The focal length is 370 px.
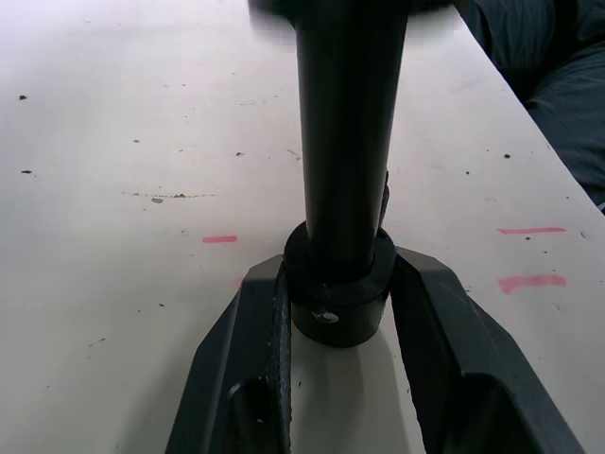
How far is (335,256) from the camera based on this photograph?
0.258ft

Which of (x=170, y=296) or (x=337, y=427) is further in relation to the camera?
(x=170, y=296)

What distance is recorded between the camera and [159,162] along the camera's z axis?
0.145 meters

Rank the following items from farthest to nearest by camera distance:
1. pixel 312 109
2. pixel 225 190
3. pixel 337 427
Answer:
pixel 225 190, pixel 337 427, pixel 312 109

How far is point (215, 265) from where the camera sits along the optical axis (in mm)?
116

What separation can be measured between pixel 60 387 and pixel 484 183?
0.491 feet

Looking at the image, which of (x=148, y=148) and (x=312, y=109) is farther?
(x=148, y=148)

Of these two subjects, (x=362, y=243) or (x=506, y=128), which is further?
(x=506, y=128)

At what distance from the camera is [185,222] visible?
127 millimetres

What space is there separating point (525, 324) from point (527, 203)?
0.051m

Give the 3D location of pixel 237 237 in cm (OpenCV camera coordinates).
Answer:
(-2.1, 0.3, 12.2)

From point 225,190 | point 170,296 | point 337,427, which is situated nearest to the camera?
point 337,427

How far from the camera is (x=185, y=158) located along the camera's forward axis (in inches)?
5.77

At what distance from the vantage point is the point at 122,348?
98mm

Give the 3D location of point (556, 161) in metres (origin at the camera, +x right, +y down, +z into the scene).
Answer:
(0.104, -0.028, 0.151)

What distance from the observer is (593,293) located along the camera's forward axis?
110 mm

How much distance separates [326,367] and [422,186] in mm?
77

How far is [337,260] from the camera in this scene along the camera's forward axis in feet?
0.260

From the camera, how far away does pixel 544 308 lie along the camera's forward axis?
0.108 m

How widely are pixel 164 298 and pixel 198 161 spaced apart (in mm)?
59

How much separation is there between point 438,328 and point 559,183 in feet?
0.375

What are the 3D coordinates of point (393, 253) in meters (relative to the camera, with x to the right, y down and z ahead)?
(0.021, 0.006, 0.086)
